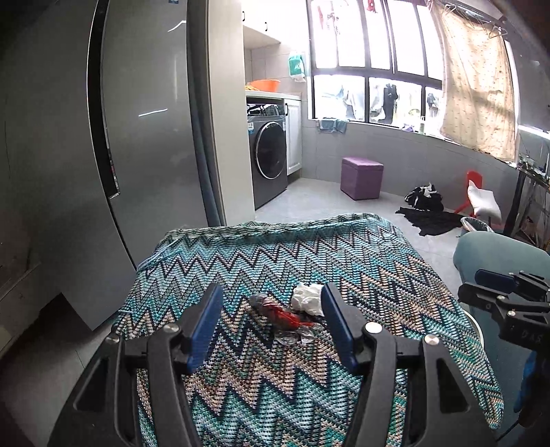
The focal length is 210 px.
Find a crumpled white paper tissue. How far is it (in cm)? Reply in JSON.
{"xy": [307, 298], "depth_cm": 28.7}
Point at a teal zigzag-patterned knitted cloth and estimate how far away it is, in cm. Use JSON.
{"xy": [309, 378], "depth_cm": 20.8}
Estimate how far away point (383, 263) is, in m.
0.377
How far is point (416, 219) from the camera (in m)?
1.454
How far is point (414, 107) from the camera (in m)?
1.561
